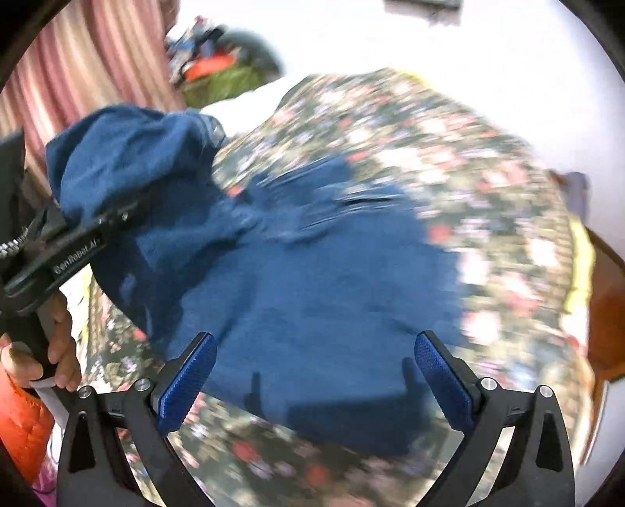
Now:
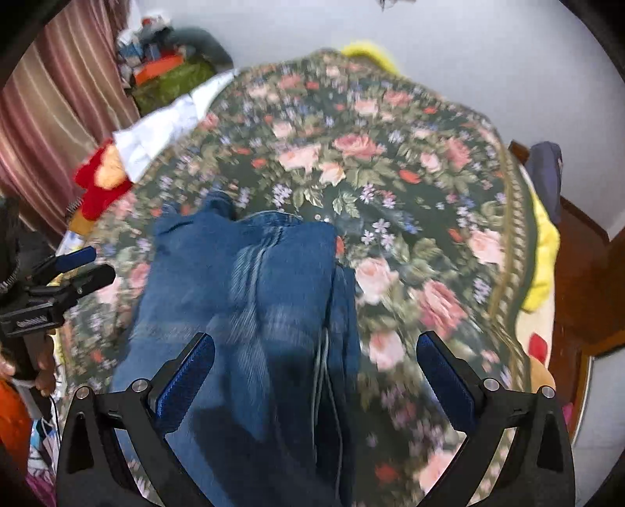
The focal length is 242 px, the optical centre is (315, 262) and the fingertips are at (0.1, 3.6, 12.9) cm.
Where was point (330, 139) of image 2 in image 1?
[405, 149]
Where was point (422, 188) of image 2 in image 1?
[488, 200]
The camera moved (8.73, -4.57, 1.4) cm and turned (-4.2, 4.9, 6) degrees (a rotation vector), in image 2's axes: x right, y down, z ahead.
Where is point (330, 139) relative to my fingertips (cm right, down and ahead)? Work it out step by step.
Same point in image 1: (405, 149)
Lens distortion: too large to triangulate
Depth by eye ≈ 29.2 cm
Right of the camera ≈ 2.0 cm
Down from the camera ≈ -16.6 cm
Offset = (right, down, depth) - fingertips = (2.0, -16.6, 29.2) - (0.1, 3.6, 12.9) = (1.9, -20.2, 16.3) cm
Between the fingers? no
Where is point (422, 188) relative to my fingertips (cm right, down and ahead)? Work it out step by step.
Same point in image 1: (488, 200)
Lens distortion: too large to triangulate
Depth by eye ≈ 25.9 cm
Right of the camera ≈ 12.8 cm
Down from the camera ≈ -8.9 cm
Offset = (right, down, depth) - fingertips = (12.8, -8.9, 25.9) - (0.1, 3.6, 12.9) = (12.7, -12.5, 13.0) cm
Between the fingers? no
